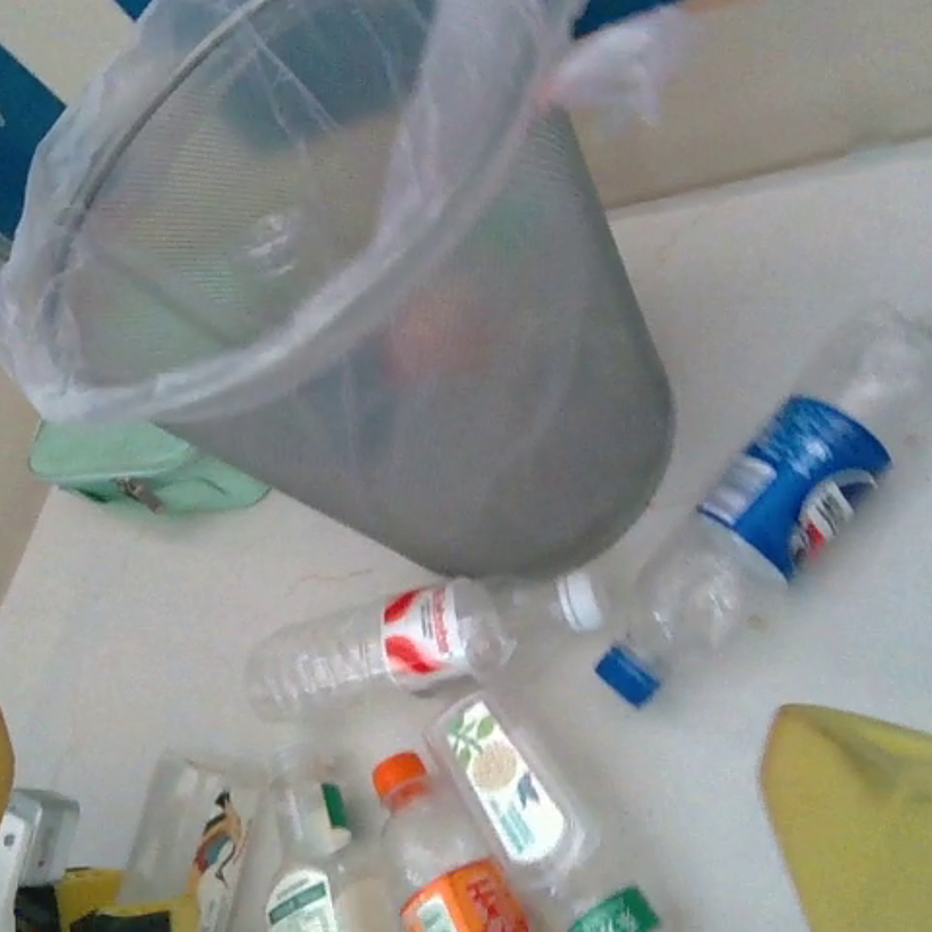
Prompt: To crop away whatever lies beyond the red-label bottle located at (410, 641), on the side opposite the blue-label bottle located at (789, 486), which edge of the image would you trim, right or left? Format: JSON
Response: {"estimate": "left"}

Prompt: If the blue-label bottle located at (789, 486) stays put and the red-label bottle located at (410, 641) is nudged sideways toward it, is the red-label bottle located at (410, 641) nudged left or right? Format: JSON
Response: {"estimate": "right"}

